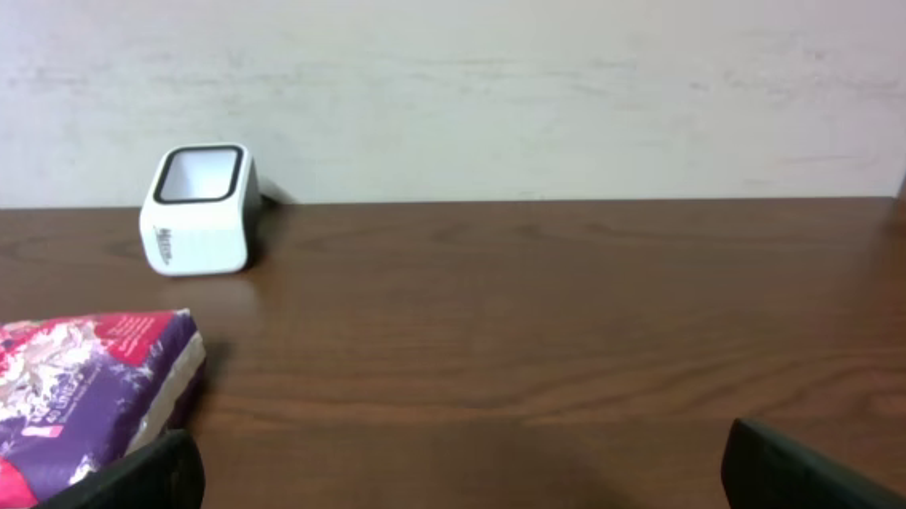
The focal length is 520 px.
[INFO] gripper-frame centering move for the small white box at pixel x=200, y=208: Left by 22.2 centimeters, down by 5.4 centimeters.
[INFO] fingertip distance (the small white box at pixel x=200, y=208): 42.8 centimeters.
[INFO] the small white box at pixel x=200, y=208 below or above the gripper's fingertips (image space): Above.
